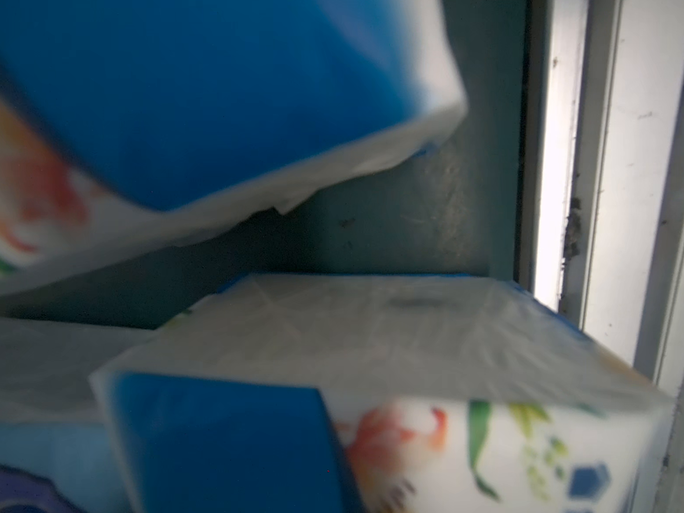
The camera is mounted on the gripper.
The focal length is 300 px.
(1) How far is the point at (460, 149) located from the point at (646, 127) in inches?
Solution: 2.2
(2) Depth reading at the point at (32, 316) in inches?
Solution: 5.2
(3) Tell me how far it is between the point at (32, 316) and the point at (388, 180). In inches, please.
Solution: 6.1
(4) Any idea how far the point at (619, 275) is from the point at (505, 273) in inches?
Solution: 1.5
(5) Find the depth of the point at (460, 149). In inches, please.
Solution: 3.8
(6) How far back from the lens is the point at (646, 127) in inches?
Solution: 3.4
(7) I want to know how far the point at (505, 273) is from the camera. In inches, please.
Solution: 4.1
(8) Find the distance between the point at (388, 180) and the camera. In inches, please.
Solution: 4.0
